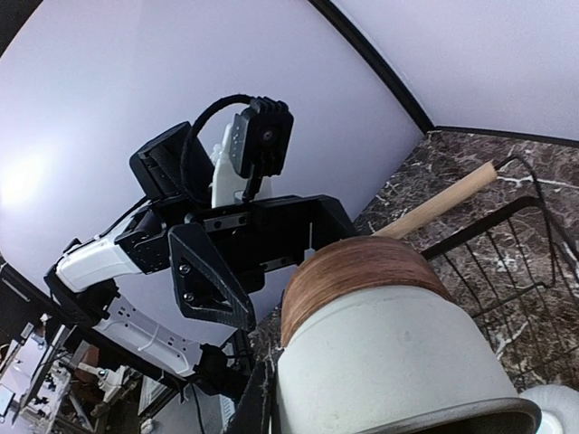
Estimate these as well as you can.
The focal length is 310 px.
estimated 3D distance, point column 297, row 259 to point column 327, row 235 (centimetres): 4.1
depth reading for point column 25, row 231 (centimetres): 58.1
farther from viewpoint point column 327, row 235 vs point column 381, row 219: point column 381, row 219
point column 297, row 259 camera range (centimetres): 27.0
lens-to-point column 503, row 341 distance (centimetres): 29.2
